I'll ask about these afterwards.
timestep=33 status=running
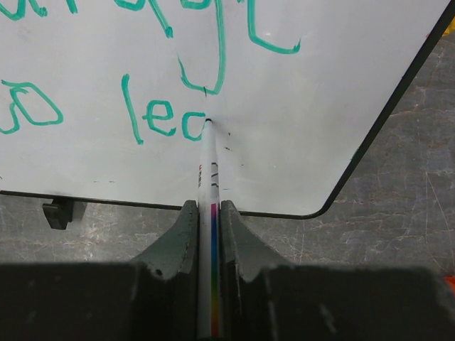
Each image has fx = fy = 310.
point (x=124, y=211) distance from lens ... 285 millimetres.
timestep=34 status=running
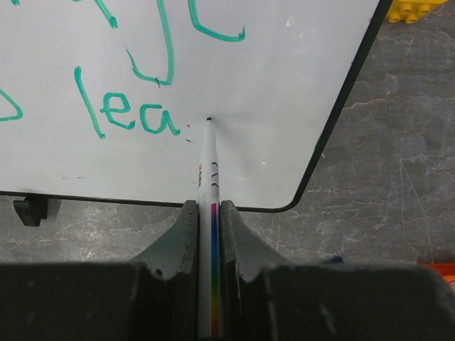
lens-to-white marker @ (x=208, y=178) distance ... 148 millimetres.
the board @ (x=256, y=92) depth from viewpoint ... 172 millimetres.
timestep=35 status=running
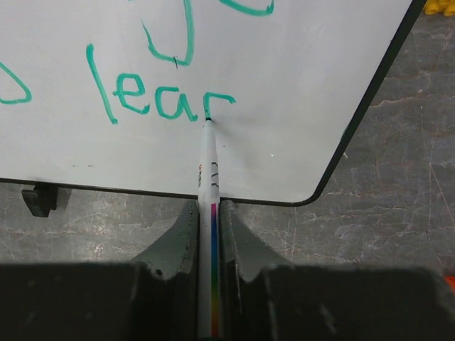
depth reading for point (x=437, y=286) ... 34 millimetres.
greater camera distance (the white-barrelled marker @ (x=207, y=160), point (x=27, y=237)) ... Point (x=27, y=237).
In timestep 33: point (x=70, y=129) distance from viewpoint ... 197 millimetres.
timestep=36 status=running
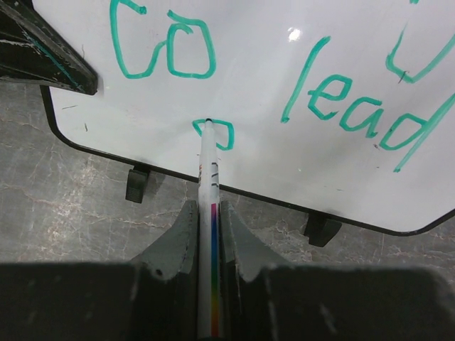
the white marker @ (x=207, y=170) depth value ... 151 millimetres.
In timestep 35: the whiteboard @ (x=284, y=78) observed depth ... 156 millimetres.
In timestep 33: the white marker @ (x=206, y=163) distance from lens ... 156 millimetres.
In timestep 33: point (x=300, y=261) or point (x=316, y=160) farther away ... Point (x=300, y=261).
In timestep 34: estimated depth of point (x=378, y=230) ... 301 millimetres.
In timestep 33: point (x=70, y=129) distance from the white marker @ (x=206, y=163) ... 104 millimetres.
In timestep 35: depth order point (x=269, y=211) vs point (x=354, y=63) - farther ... Point (x=269, y=211).
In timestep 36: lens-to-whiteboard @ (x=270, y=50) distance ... 152 millimetres.
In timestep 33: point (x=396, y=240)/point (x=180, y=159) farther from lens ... Point (x=396, y=240).
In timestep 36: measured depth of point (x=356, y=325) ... 31 millimetres.
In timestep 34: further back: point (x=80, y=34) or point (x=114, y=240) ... Point (x=114, y=240).
